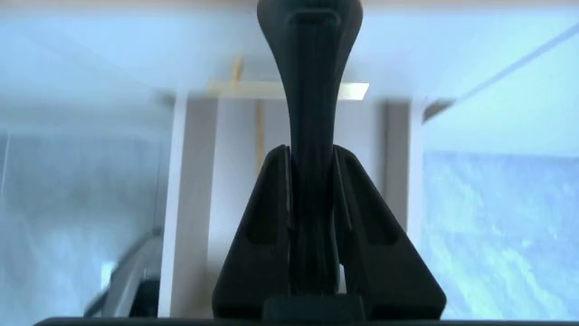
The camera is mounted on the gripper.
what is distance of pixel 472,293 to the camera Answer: Looks like 33.5 in.
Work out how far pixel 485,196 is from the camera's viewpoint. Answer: Around 34.3 in.
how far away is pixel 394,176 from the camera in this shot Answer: Estimated at 18.6 in.
